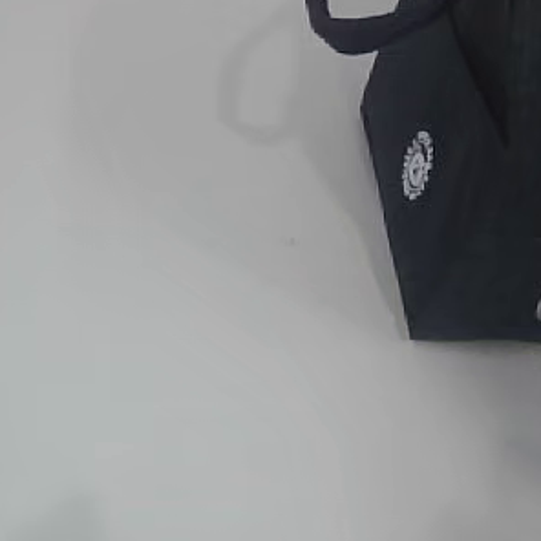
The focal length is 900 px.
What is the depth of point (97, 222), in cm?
52.4
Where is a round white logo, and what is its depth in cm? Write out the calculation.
Location: (419, 158)
Endpoints: (417, 134), (417, 196)
Span in pixels = 196 - 134 = 62 px
Real span ≈ 3.3 cm
Distance = focal length * real span / span in pixels = 900 * 3.3 / 62 = 47.9 cm
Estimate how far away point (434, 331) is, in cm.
46.6
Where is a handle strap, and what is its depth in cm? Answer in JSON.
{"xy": [353, 37], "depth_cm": 41.8}
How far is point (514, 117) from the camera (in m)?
0.372
